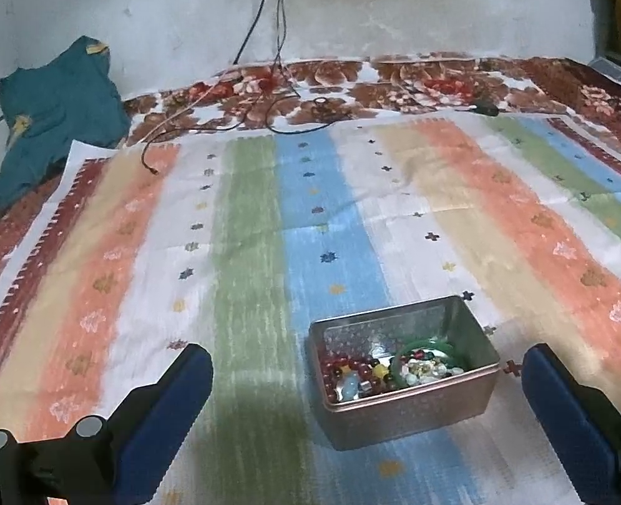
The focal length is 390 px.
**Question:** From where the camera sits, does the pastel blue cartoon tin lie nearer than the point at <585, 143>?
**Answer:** not in view

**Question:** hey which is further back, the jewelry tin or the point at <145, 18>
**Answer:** the point at <145, 18>

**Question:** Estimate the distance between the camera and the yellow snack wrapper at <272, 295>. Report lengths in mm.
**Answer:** not in the image

